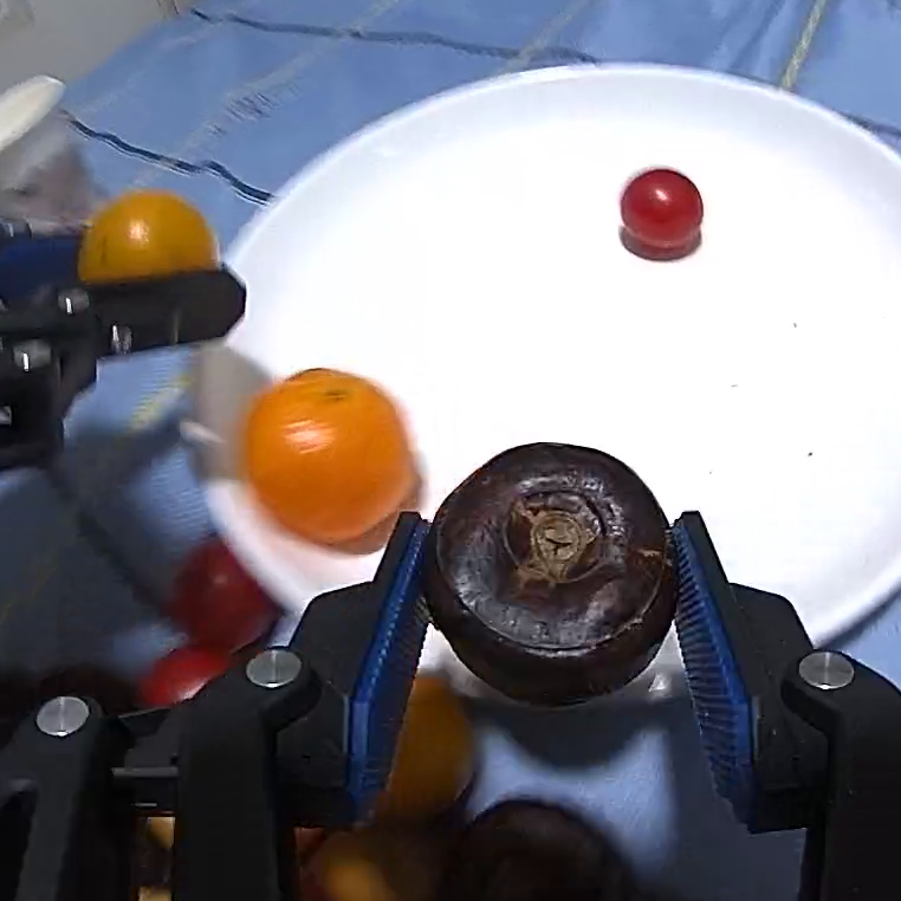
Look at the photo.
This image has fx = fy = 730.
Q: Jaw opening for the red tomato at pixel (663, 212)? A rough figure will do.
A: approximately 3 cm
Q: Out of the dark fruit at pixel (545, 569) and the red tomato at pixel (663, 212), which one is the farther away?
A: the red tomato
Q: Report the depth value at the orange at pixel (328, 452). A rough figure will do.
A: approximately 17 cm
